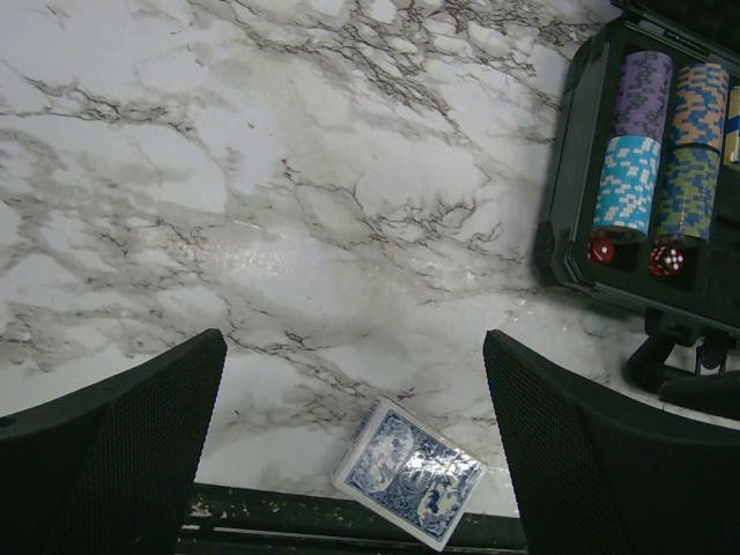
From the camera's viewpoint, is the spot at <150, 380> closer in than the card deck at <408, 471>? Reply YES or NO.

YES

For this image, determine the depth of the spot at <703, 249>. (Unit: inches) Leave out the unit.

13.2

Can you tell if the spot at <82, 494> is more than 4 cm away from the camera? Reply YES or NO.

YES

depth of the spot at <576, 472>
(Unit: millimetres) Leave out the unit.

82

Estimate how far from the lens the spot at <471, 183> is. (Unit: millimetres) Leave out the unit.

352

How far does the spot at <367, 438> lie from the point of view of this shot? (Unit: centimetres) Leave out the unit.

29.6

